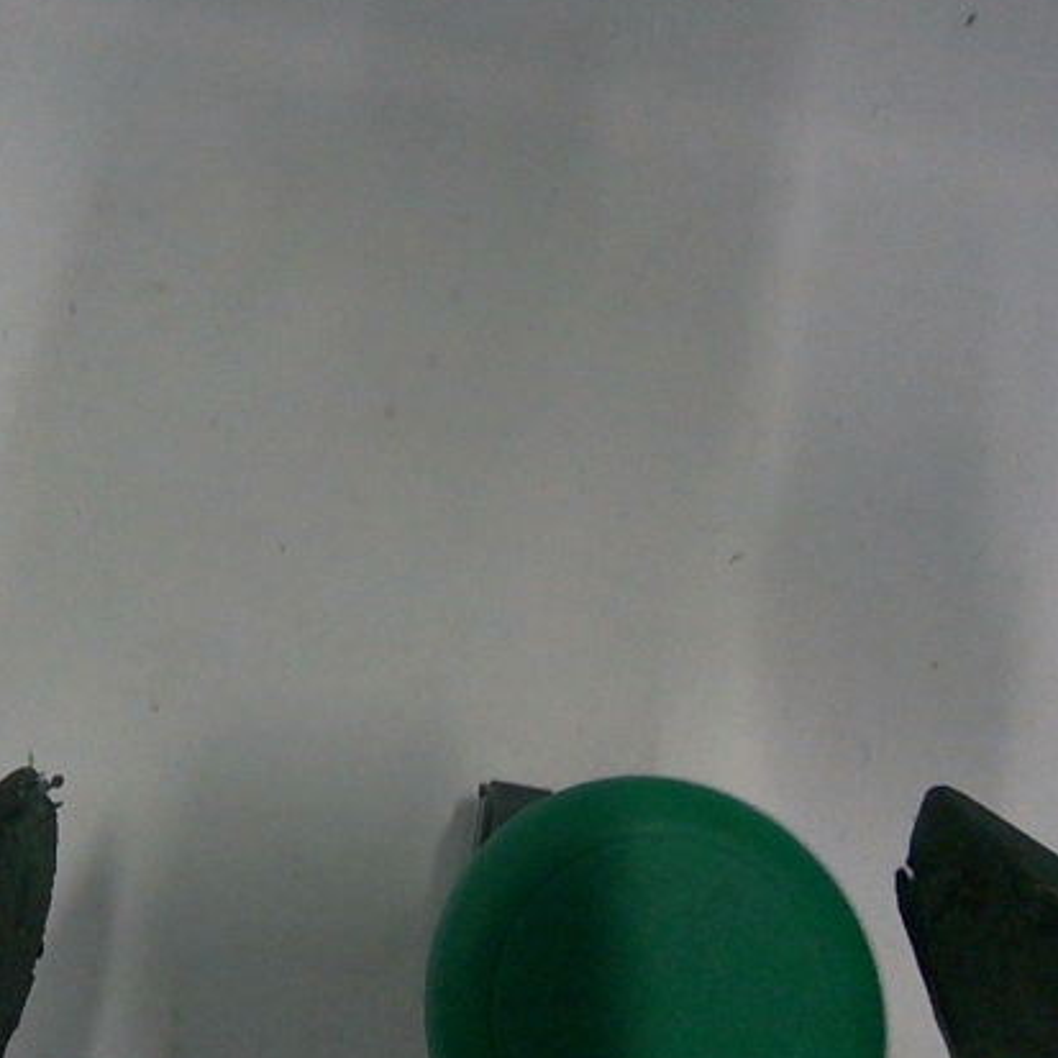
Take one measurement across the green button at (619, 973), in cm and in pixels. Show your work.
Physical span ~ 3.6 cm
Edge pixels: (429, 973), (874, 973)
Apparent span = 874 - 429 = 445 px
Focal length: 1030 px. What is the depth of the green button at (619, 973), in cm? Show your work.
Depth = focal length * physical span / apparent span = 1030 * 3.6 / 445 = 8.3 cm
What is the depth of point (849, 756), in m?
0.165
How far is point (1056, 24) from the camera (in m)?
0.203
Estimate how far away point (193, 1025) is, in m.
0.154
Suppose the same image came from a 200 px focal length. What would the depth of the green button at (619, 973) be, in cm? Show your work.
Depth = focal length * physical span / apparent span = 200 * 3.6 / 445 = 1.6 cm
